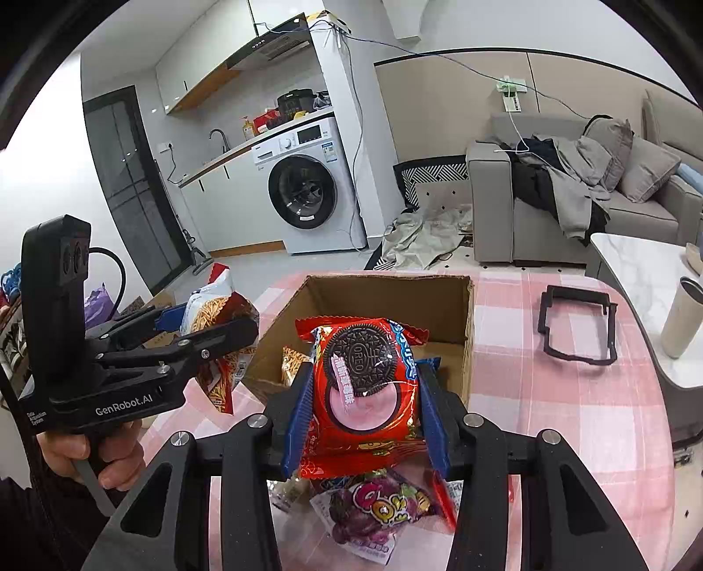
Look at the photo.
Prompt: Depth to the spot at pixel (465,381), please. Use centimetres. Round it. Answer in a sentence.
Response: The camera sees the spot at pixel (465,381) at a depth of 16 centimetres.

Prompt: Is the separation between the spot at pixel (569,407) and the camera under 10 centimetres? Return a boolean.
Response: false

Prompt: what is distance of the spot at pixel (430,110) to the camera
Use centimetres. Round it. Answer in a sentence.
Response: The spot at pixel (430,110) sits 138 centimetres from the camera.

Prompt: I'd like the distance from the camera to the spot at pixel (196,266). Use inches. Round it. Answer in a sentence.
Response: The estimated depth of the spot at pixel (196,266) from the camera is 88 inches.

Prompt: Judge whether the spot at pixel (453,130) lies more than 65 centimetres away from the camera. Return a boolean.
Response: true

